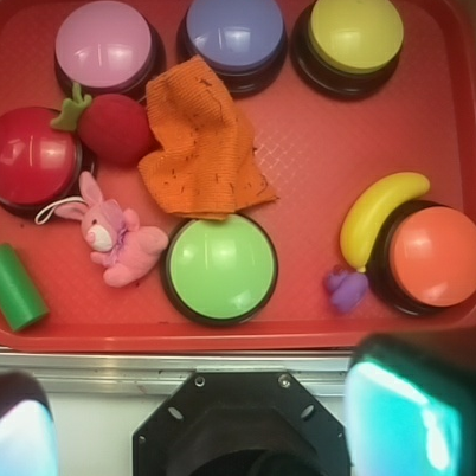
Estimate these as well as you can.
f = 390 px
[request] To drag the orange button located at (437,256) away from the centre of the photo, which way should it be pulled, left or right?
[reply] right
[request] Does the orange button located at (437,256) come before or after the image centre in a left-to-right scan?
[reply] after
